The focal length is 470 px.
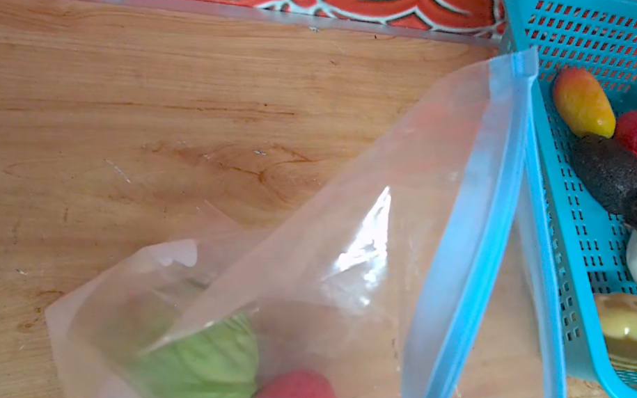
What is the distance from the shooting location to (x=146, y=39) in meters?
0.444

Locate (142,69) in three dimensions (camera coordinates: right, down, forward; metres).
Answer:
(-0.138, -0.097, 0.431)

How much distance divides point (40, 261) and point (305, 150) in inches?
7.96

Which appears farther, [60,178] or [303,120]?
[303,120]

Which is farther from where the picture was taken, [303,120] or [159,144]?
[303,120]

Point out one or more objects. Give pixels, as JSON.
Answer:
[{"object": "cabbage", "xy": [199, 389]}, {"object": "zipper", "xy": [481, 216]}, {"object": "bag", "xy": [307, 243]}]

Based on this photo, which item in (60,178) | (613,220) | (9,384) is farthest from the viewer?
(613,220)

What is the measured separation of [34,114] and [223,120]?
130 mm

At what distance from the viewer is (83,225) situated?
36.7 cm

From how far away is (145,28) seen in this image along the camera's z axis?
0.449 m

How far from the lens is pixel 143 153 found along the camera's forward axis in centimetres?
39.8

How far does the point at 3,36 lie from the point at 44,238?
163 mm

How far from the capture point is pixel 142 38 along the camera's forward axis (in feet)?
1.456

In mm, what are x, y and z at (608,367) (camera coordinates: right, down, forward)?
(182, 99, 258)

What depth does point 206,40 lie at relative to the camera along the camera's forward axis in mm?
455

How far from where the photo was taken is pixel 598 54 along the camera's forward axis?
0.462 metres

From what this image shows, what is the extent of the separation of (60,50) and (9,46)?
0.033m

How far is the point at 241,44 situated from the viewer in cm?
45.9
